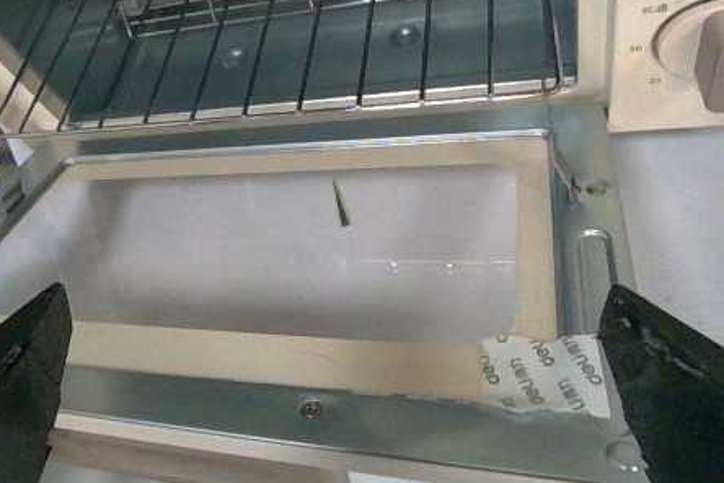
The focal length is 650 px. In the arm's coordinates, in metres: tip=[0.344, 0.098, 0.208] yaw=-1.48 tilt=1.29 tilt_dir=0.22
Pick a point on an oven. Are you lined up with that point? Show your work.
Oven: at (326, 137)
Spot straight below the gripper: (428, 459)
Offset right in the image ≈ -0.030 m
Offset up in the image ≈ 0.152 m
Image right, in the arm's axes = (cos(yaw), sin(yaw)) = (cos(-1.48), sin(-1.48)) = (0.091, -0.996)
Image up, in the arm's axes = (-sin(yaw), cos(yaw)) = (0.996, 0.091)
Move = offset right × image right + offset up × image up = -0.030 × (0.091, -0.996) + 0.152 × (0.996, 0.091) = (0.149, 0.044) m
New position = tip + move = (0.344, 0.098) + (0.149, 0.044) = (0.493, 0.142) m
Length of the move = √(0.149² + 0.044²) = 0.155 m
Lined up (within 0.02 m)? 0.155 ≥ 0.02, so no
